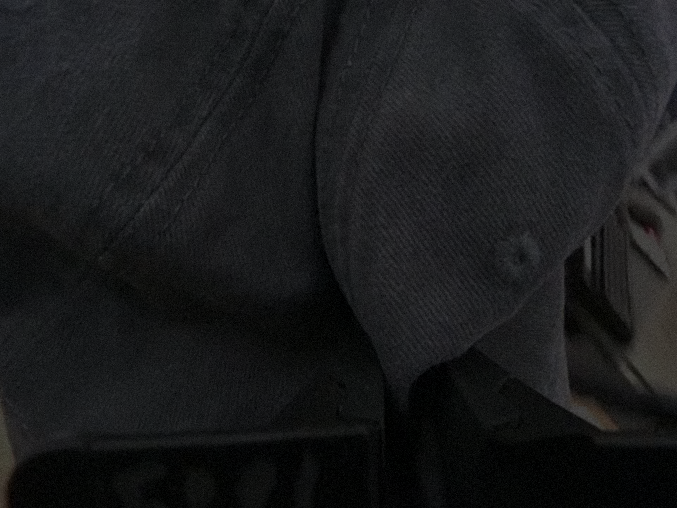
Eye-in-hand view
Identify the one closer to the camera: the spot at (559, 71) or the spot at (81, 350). spot at (559, 71)
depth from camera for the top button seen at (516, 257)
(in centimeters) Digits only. 7.7
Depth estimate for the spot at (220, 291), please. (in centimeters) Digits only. 9.6
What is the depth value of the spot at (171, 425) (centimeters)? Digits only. 10.5
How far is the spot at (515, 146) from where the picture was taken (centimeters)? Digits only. 7.6
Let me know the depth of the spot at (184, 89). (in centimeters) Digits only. 9.1
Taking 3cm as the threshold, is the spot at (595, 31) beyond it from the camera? yes
